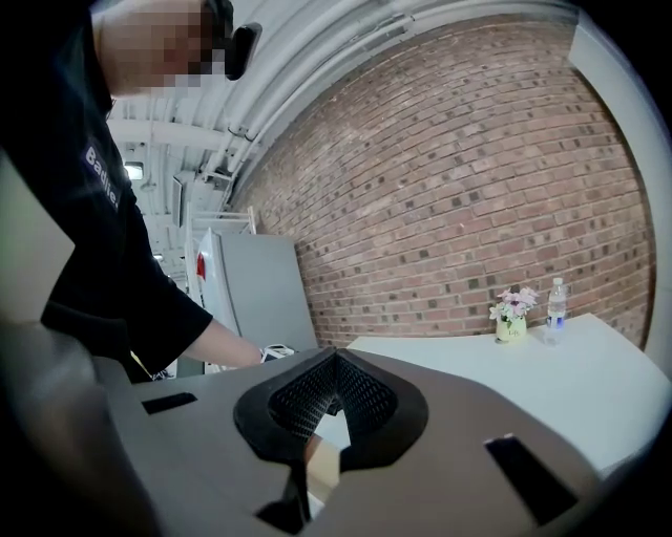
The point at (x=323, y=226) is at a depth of 97.1 centimetres.
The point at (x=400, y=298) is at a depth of 74.3 centimetres.
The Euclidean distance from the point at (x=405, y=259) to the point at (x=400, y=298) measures 19.1 centimetres.
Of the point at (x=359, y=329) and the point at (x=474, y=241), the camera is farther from the point at (x=359, y=329).
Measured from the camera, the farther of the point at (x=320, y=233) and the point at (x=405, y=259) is the point at (x=320, y=233).
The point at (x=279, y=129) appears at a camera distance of 115.6 centimetres.
